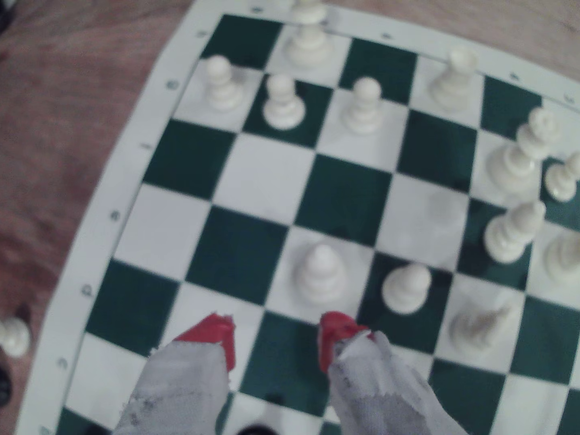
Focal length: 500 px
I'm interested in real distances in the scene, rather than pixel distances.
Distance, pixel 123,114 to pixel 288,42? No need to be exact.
9 cm.

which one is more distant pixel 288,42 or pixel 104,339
Pixel 288,42.

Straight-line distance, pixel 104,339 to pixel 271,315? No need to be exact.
8 cm.

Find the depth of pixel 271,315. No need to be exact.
20 cm.

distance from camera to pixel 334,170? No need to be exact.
22 cm.

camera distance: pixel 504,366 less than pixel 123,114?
Yes.

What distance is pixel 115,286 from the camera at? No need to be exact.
21 cm.

